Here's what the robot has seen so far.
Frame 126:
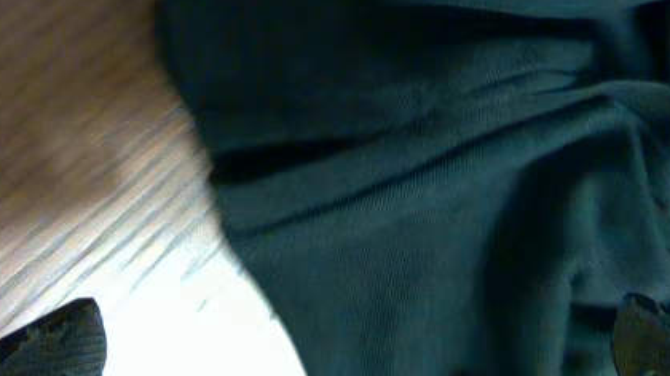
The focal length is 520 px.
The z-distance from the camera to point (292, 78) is 13.3 centimetres.
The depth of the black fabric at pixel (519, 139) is 16.0 centimetres.
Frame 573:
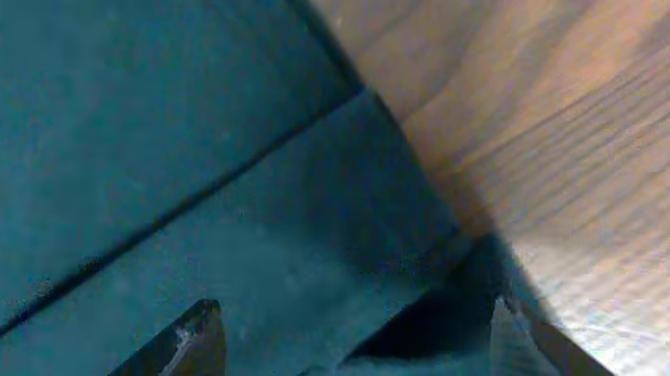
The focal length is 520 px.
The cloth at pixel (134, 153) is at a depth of 17.5 centimetres.
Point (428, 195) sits 15.1 centimetres from the camera.
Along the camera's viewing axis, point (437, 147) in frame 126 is 15.1 centimetres out.
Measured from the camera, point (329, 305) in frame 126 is 15.7 centimetres away.
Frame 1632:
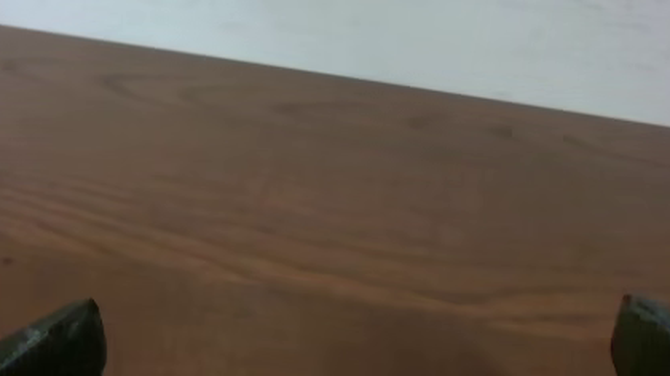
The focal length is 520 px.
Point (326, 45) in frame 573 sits 16.2 centimetres from the camera.
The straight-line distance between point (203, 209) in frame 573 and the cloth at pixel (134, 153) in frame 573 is 3.1 centimetres.
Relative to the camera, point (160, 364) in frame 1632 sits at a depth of 28.0 centimetres.
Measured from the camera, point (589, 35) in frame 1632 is 53.0 centimetres away.
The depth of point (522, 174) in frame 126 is 16.7 centimetres.
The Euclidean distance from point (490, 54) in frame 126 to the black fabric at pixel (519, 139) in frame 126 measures 3.0 centimetres.
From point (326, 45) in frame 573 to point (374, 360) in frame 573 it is 9.7 centimetres.
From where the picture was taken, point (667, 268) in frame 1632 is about 37.5 centimetres away.
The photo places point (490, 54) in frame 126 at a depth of 14.6 centimetres.
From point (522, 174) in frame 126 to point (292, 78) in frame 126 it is 8.4 centimetres.
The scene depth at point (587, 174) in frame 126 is 17.2 centimetres.
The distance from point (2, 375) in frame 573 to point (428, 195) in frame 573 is 16.0 centimetres.
